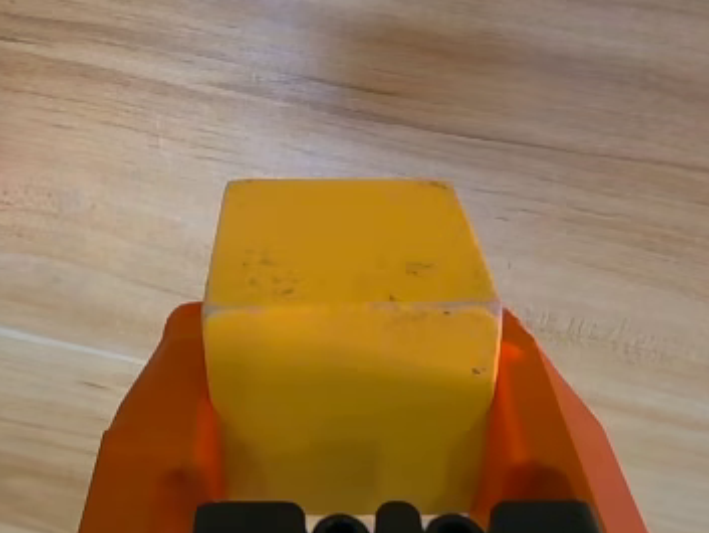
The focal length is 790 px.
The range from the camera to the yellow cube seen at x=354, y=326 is 110 mm.
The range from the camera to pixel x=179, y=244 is 238 mm.
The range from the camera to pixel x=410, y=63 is 210 mm.
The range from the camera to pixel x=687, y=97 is 209 mm.
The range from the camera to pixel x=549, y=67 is 208 mm.
